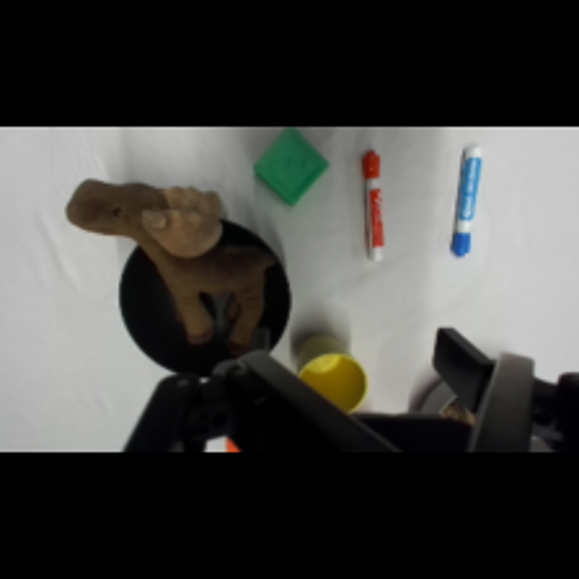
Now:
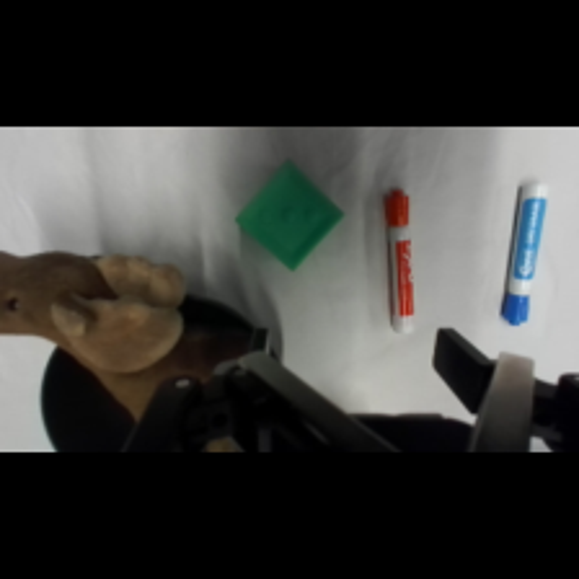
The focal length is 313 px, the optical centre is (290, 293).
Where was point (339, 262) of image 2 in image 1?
[328, 206]
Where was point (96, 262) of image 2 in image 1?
[162, 191]
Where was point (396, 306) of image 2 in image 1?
[370, 239]
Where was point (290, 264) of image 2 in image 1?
[291, 201]
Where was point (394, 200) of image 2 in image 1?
[368, 158]
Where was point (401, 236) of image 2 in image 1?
[374, 186]
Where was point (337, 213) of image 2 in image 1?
[325, 163]
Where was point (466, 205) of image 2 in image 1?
[423, 163]
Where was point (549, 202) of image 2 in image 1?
[483, 161]
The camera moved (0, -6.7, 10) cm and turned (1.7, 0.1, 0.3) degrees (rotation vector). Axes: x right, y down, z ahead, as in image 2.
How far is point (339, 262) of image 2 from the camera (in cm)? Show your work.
In image 1: (328, 206)
Lens distortion: small
Without the rotation = (328, 206) rotated by (-1.7, -0.1, -0.3) degrees = (327, 216)
Parallax in y = 216 - 262 = -46 px
Pixels from centre = 216 - 293 = -77 px
Depth = (focal length * move down - pixels from centre * move ahead) / parallax = (313 * (-6.7) - (-77) * 10) / (-46) = (-2097.1 - (-770)) / (-46) = -1327.1 / (-46) = 28.8 cm
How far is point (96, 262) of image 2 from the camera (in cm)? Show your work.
In image 1: (162, 191)
Lens distortion: small
Without the rotation = (162, 191) rotated by (-1.7, -0.1, -0.3) degrees = (162, 202)
Parallax in x = 162 - 96 = 66 px
Pixels from centre = 162 - 290 = -128 px
Depth = (focal length * move right - pixels from centre * move ahead) / parallax = (313 * 0 - (-128) * 10) / 66 = (0 - (-1280)) / 66 = 1280 / 66 = 19.4 cm
